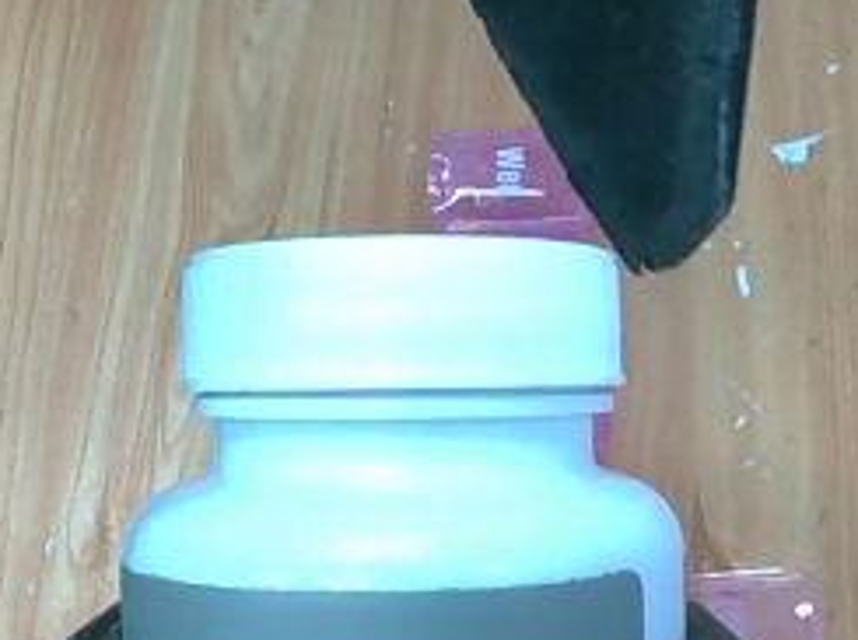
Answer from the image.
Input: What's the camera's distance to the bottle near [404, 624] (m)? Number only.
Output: 0.099
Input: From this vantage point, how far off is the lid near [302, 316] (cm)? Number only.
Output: 10.4
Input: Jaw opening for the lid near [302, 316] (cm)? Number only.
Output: 1.2
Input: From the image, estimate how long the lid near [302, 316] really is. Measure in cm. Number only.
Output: 3.6
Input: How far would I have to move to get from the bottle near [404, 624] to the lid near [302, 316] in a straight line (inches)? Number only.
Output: 1.0
